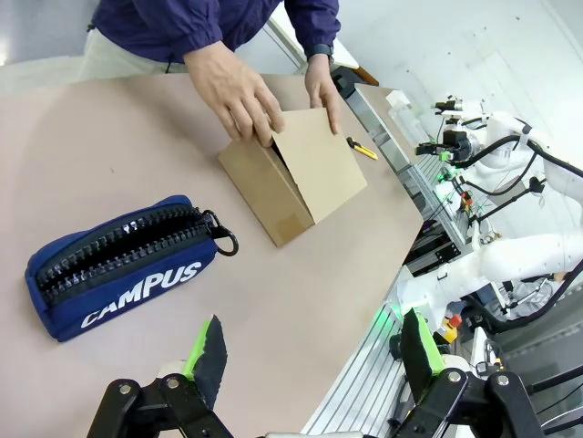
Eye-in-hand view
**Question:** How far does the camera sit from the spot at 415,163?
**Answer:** 1856 millimeters

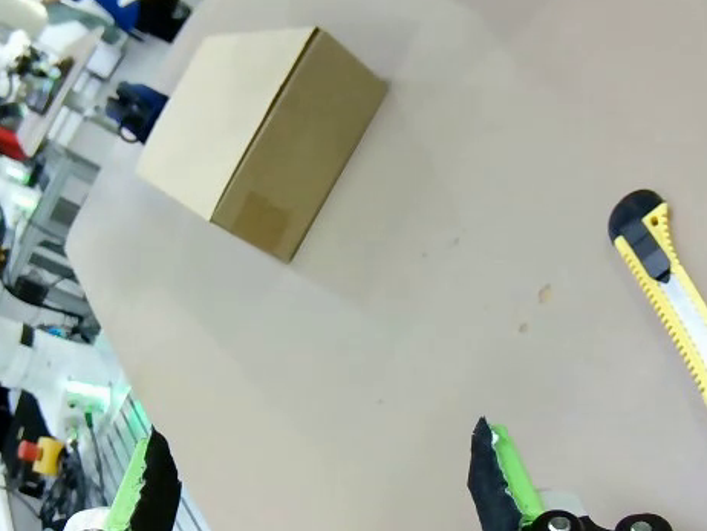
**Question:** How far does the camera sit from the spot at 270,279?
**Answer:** 497 millimeters

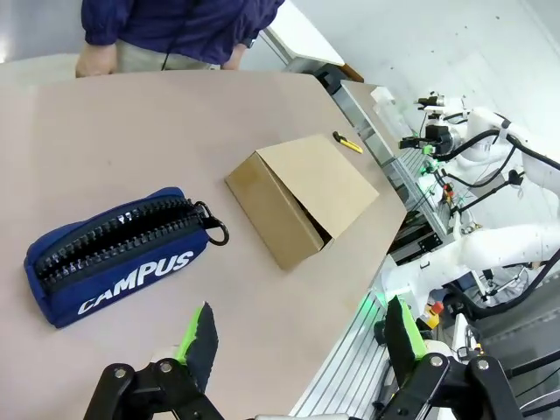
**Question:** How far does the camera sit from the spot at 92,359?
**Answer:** 268 millimeters

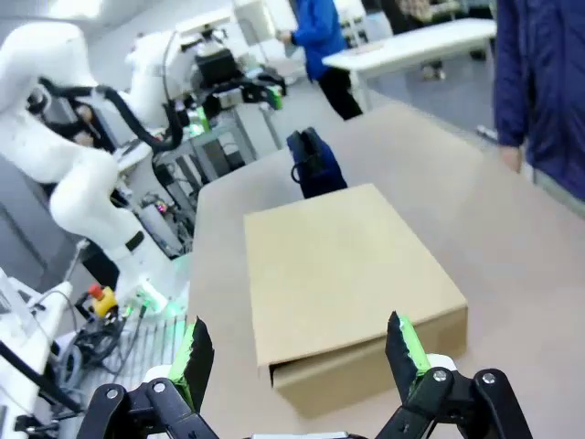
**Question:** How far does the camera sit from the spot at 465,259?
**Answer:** 390 millimeters

